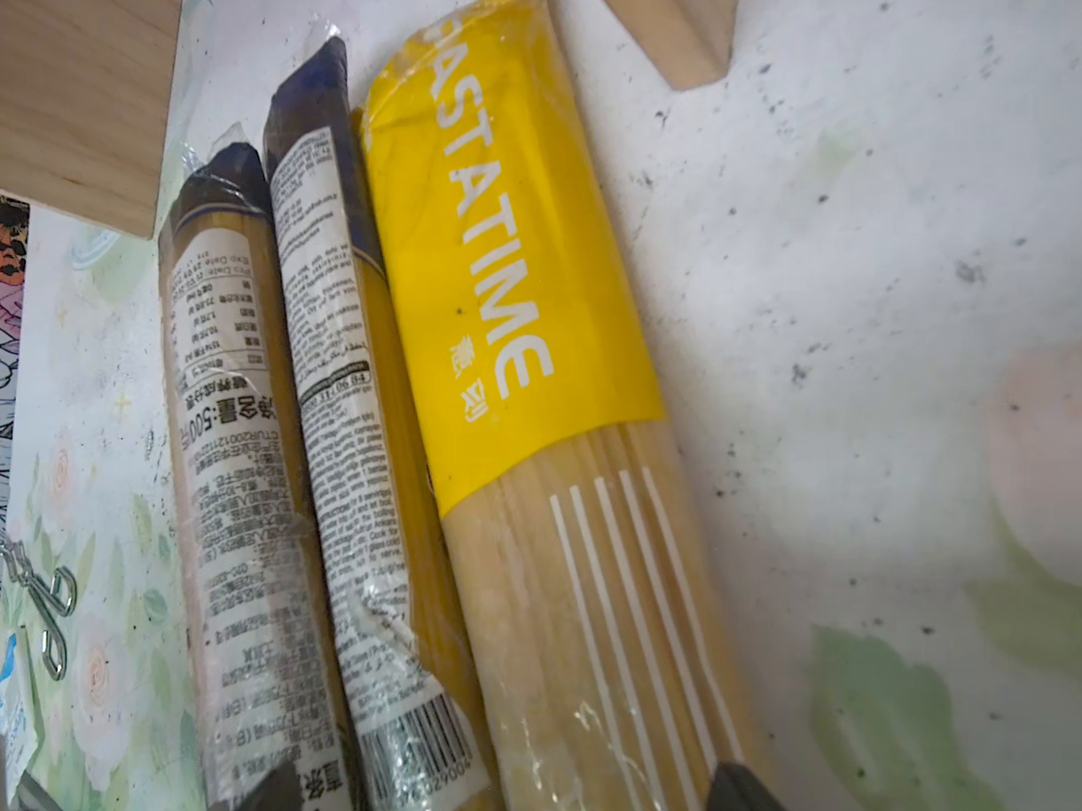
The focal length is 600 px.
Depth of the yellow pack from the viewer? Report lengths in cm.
14.5
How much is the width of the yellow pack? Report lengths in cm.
6.8
